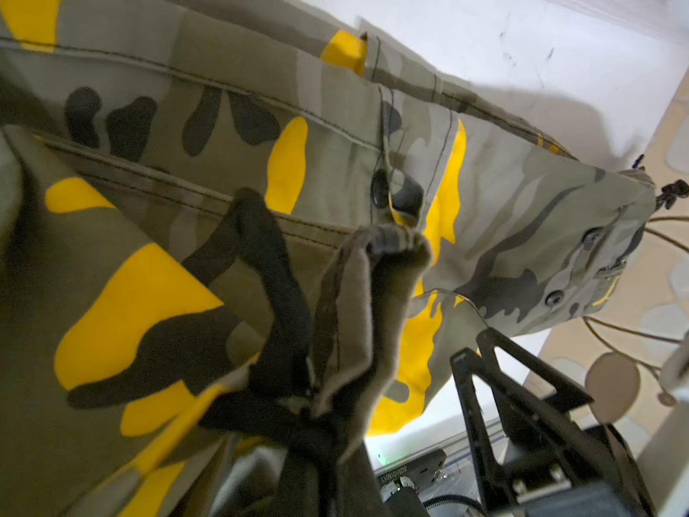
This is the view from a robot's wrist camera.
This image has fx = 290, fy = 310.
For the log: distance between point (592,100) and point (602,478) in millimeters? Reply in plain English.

About 287 millimetres.

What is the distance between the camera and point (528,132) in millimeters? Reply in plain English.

244 millimetres from the camera.

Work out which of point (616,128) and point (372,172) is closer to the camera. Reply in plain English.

It looks like point (372,172) is nearer.

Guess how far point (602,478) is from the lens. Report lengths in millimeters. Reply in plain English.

Approximately 143 millimetres.

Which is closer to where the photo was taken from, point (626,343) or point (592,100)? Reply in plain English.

Point (592,100).

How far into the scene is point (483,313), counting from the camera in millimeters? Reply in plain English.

That's 295 millimetres.

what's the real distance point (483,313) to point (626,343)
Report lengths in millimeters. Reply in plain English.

Roughly 331 millimetres.

